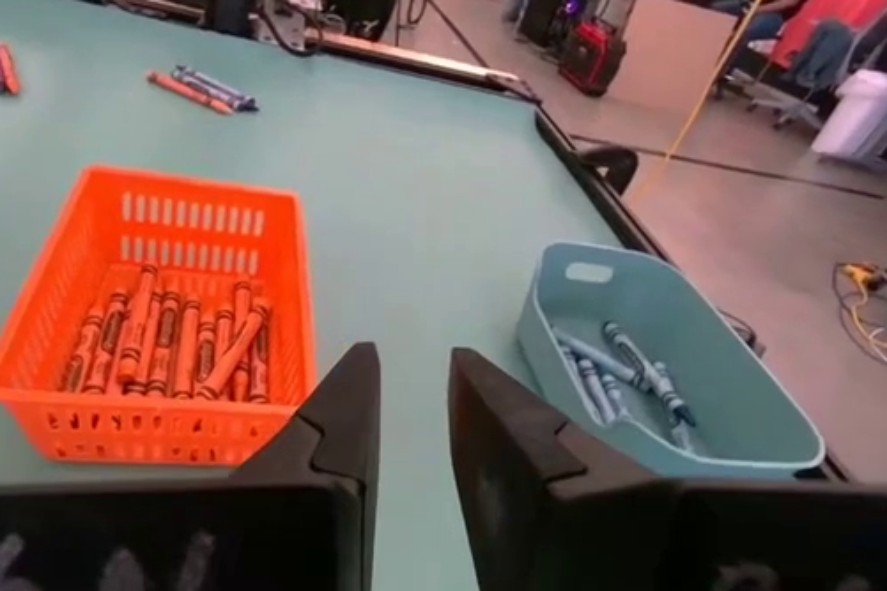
(1) If the camera swivels sideways, in which direction, right or left, does the teal tray @ (659, 379) get centred before it is lost?
[A] left
[B] right
Solution: [B] right
(2) For someone looking through this camera's viewfinder, is the teal tray @ (659, 379) on their left or right?
[A] right
[B] left
Solution: [A] right
